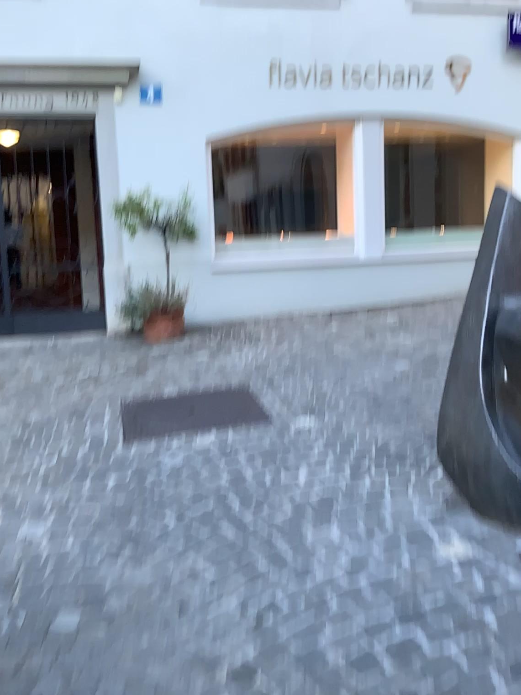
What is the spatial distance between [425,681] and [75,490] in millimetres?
1970

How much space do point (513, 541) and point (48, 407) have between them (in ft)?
9.17

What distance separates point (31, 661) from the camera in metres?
2.10

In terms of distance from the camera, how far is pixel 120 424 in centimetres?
395

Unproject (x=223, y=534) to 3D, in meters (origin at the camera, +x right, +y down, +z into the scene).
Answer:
(-0.14, 0.70, 2.79)

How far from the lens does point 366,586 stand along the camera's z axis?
235 centimetres

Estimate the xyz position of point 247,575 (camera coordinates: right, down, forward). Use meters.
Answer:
(-0.04, 0.76, 2.50)

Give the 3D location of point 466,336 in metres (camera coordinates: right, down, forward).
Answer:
(0.74, -0.04, 2.63)

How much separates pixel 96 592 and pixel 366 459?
4.57ft

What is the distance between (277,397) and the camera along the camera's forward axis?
436cm

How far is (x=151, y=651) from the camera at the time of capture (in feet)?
7.06

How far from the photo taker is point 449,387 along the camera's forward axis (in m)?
2.68

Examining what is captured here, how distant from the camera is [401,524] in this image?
270 centimetres

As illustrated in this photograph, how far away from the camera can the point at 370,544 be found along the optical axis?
8.54ft

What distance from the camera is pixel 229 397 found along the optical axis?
426cm
